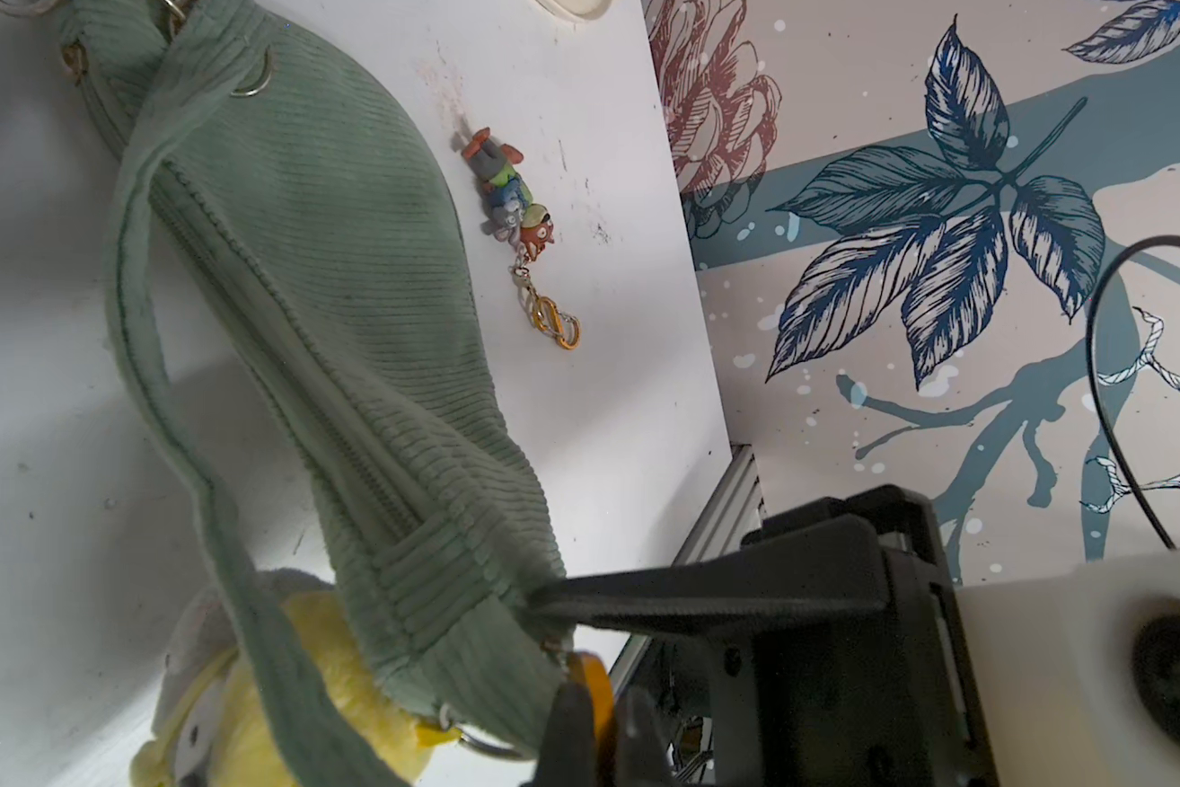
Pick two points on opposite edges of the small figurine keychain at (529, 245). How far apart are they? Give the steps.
True size ≈ 14.9 cm
Opposite edges: (483, 128), (571, 349)
Size in the image = √((571 − 483)² + (349 − 128)²) = 238 px
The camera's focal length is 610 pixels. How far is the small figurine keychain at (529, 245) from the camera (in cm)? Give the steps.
Depth = focal length × true size ÷ size in the image = 610 × 14.9 ÷ 238 = 38.2 cm
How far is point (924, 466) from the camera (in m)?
0.690
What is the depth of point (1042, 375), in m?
0.609
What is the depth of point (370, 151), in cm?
24.8
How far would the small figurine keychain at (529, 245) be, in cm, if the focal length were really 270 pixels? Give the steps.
Depth = focal length × true size ÷ size in the image = 270 × 14.9 ÷ 238 = 16.9 cm
